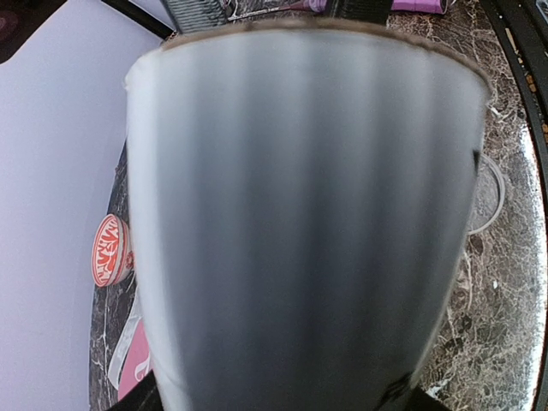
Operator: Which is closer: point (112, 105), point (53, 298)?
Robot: Point (53, 298)
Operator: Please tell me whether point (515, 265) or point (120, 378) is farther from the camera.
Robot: Point (120, 378)
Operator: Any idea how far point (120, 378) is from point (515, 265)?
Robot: ~49.0 cm
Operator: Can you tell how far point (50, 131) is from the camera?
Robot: ~50.7 cm
